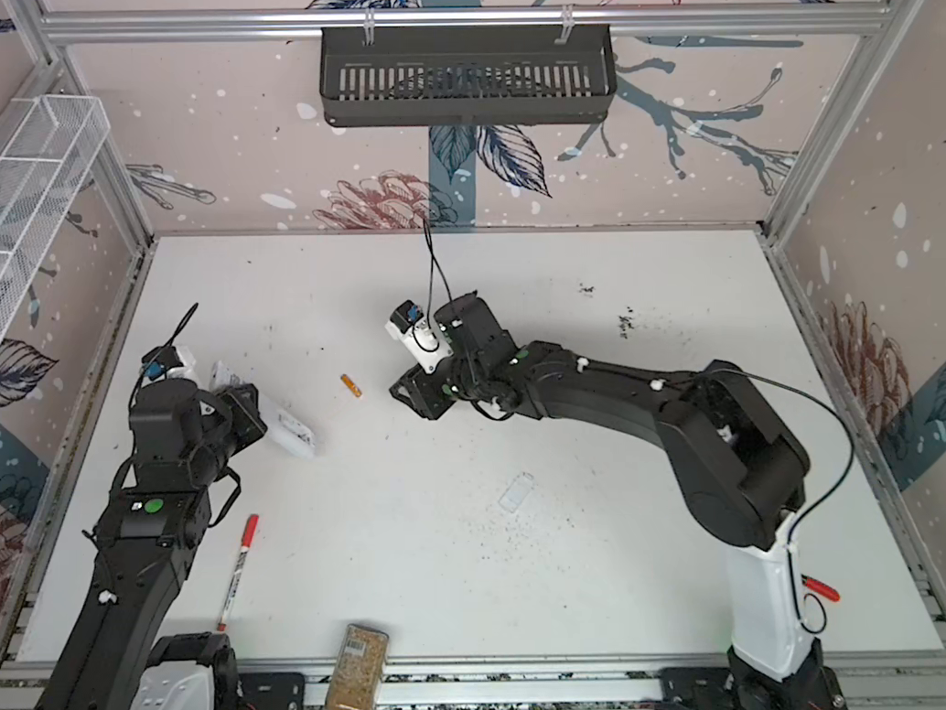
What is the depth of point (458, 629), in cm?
81.0
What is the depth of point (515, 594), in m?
0.84
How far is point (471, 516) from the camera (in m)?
0.90
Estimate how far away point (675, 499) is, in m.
0.57
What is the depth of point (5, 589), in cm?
89.2
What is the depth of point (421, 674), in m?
0.78
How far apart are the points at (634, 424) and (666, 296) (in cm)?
59.4
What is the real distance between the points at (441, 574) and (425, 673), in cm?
11.3
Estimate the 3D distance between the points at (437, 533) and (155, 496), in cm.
41.1
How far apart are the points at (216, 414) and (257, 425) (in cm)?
4.7
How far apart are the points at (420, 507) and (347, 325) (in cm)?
37.5
